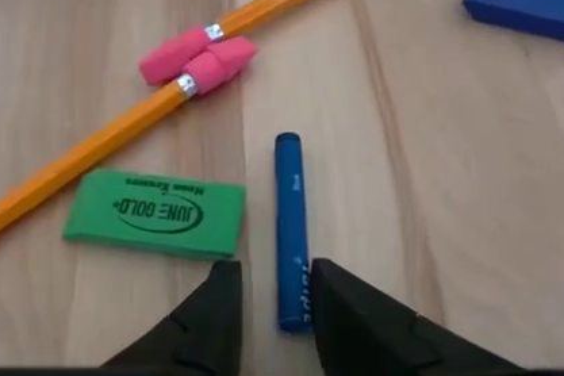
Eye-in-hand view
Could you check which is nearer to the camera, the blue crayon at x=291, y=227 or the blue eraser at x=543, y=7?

blue crayon

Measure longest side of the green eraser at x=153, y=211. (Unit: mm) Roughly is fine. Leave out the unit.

41

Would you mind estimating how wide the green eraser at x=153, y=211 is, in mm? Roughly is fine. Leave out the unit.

19

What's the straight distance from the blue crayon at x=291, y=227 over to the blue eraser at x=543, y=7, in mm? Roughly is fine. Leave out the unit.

113

